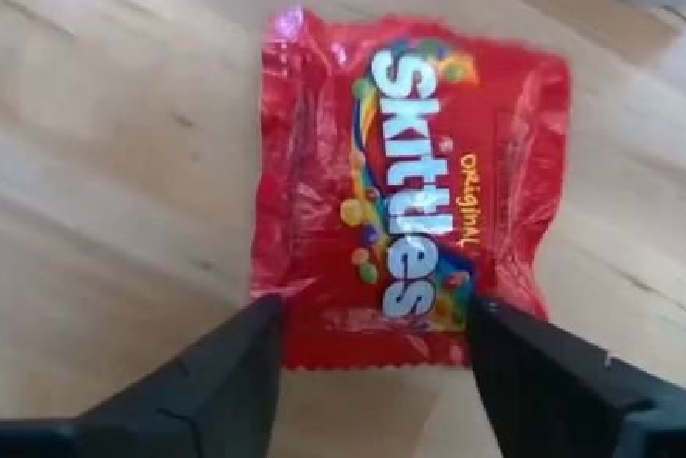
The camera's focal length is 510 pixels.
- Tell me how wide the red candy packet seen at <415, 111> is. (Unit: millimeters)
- I'd say 65 mm.
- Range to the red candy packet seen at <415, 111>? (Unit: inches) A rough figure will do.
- Estimated at 4 in.
